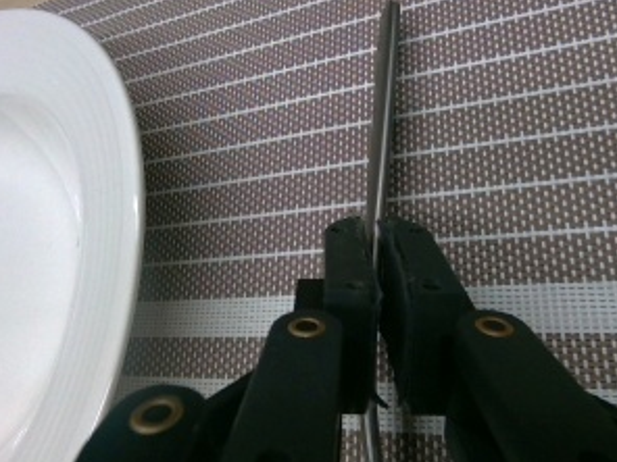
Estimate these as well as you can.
larger camera distance the striped placemat at (536, 132) or the white plate at (7, 234): The white plate.
distance camera to the thin metal utensil at (378, 121): 12.2 centimetres.
farther from viewpoint the spot at (463, 219) vs the spot at (140, 125): The spot at (140, 125).
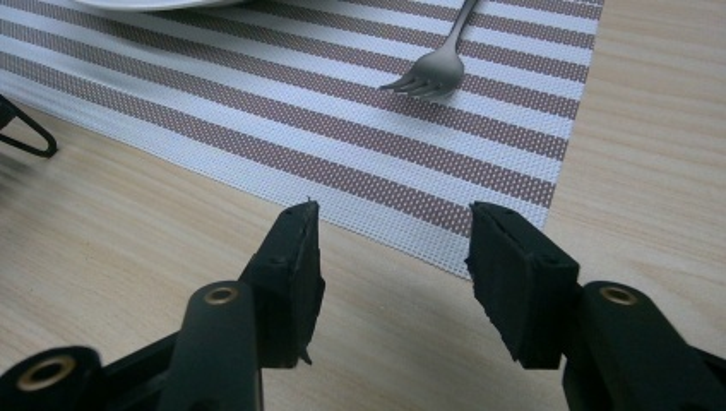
larger camera distance the spot at (591, 117) or the spot at (274, 303): The spot at (591, 117).
distance camera to the spot at (163, 189): 15.9 centimetres.
farther from viewpoint the spot at (77, 175) vs the spot at (560, 254): The spot at (77, 175).
